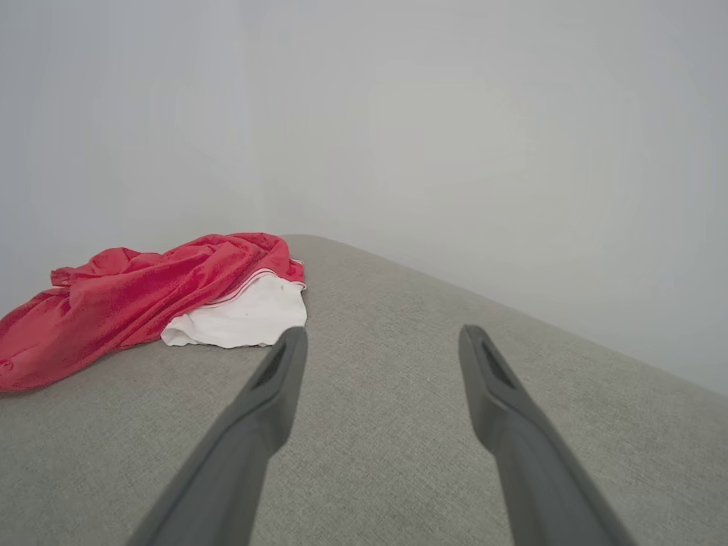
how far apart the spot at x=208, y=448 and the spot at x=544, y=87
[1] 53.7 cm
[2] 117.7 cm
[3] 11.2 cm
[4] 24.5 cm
1
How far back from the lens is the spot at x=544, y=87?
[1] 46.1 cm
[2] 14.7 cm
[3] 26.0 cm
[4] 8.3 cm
1
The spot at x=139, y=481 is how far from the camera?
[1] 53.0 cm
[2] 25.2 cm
2
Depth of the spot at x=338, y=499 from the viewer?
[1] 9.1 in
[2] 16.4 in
1
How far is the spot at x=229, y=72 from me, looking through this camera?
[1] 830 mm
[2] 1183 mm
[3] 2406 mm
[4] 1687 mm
1
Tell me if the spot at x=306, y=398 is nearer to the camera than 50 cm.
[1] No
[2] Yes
2
